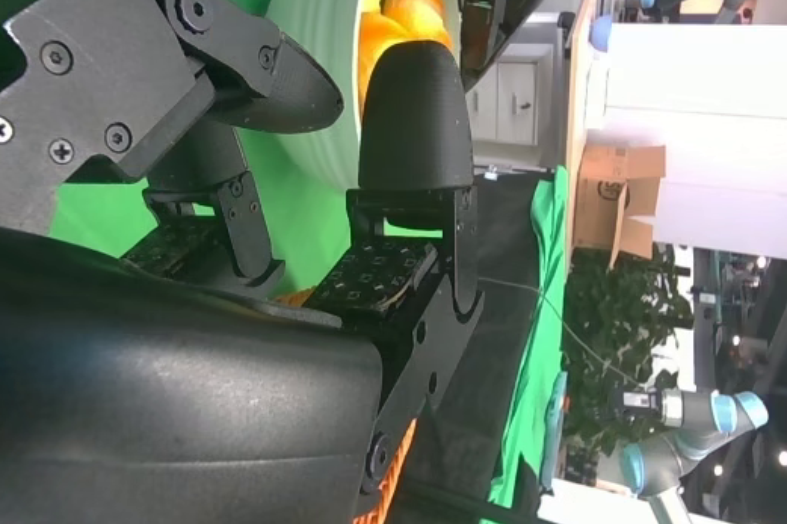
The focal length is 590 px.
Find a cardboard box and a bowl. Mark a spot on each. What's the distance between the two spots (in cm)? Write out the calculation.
Cardboard box: at (618, 181), depth ≈ 222.1 cm
Bowl: at (313, 8), depth ≈ 31.0 cm
Gap in the image plane ≈ 90.8 cm
Depth gap = 222.1 − 31.0 = 191.1 cm
Straight-line distance = √(gap in the image plane² + depth gap²) = √(90.8² + 191.1²) = 211.6 cm
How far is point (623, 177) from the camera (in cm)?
223.1
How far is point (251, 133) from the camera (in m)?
0.392
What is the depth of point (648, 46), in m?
2.102
